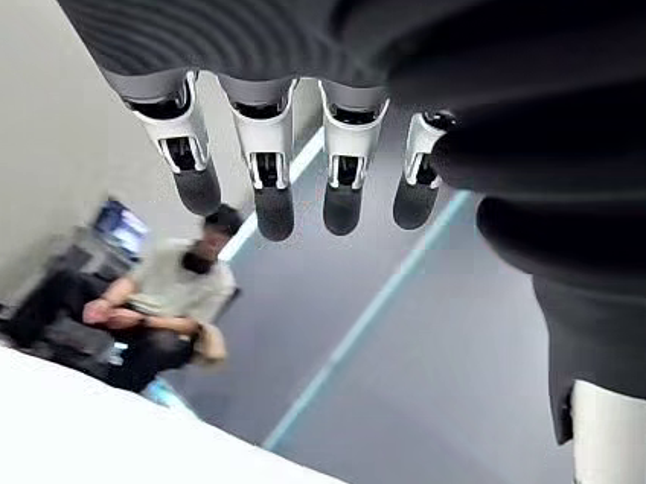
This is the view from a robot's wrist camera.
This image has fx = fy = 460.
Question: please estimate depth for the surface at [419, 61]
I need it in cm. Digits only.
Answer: 6.5

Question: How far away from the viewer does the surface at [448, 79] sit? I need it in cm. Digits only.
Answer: 6.3

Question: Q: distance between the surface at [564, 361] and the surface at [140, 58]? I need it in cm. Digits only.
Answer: 10.1

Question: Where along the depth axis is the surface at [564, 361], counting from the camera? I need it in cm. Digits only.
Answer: 9.0

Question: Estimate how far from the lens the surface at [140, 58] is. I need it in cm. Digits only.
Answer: 9.0

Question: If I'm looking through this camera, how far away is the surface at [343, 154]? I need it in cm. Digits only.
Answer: 16.2

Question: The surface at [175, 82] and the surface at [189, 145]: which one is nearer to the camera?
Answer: surface at [175, 82]

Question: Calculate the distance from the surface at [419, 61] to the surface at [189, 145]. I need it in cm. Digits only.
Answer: 9.8

